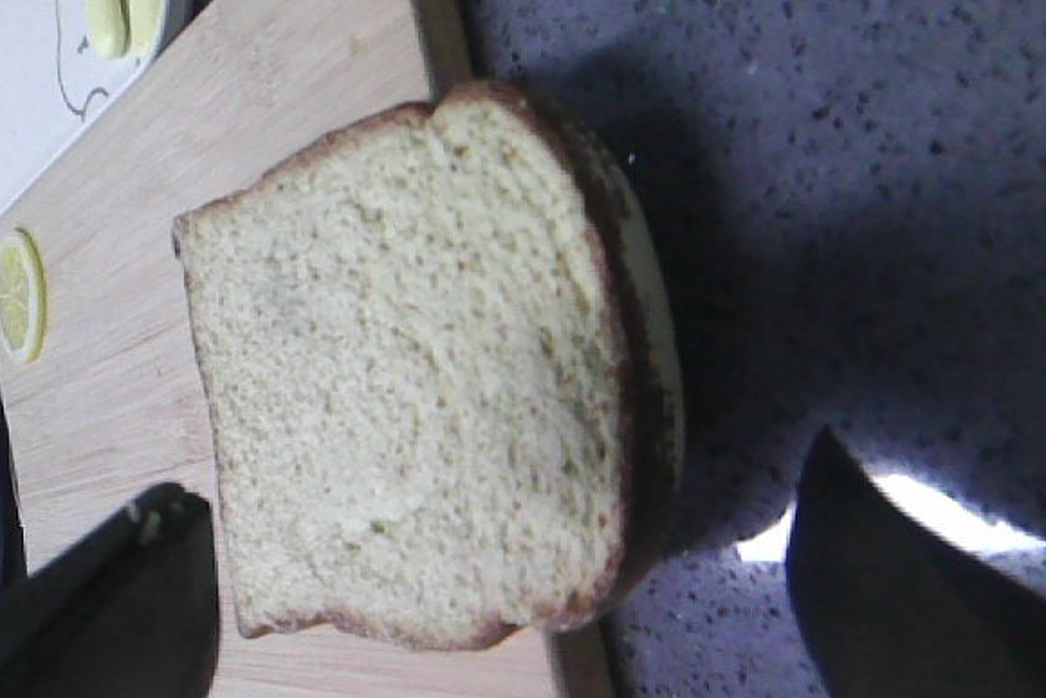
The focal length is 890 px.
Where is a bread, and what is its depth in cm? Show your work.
Pixel: (413, 376)
Opposite edges: (376, 117), (461, 648)
Size in pixels = √((461 - 376)² + (648 - 117)²) = 538 px
Real size ≈ 10.9 cm
Depth = focal length × real size / size in pixels = 890 × 10.9 / 538 = 18.0 cm
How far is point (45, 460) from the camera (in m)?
0.39
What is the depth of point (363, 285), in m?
0.19
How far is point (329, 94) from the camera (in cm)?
22.8
